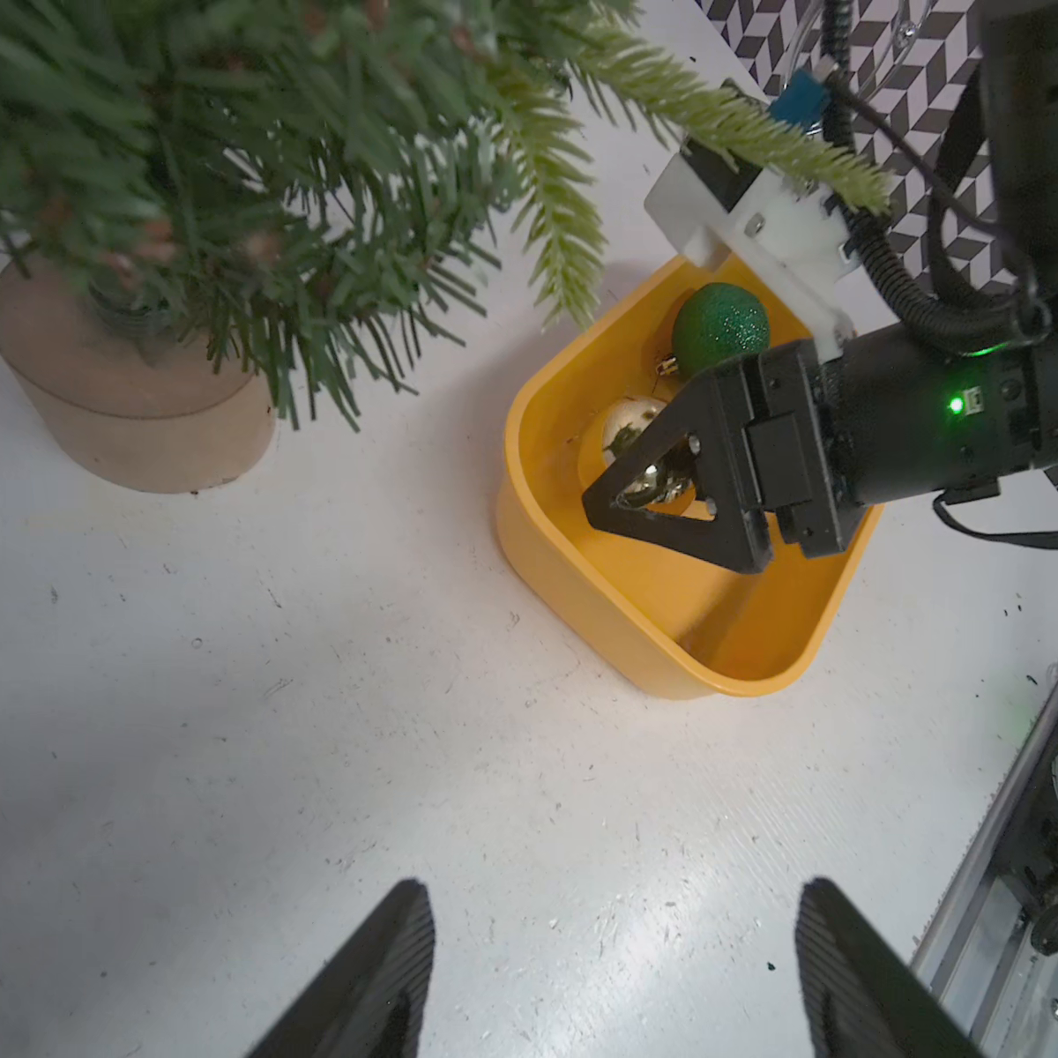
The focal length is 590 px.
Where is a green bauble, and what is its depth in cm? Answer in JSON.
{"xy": [723, 328], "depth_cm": 33.9}
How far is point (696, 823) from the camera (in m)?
0.29
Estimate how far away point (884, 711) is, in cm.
36.4
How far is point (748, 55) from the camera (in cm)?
60.7
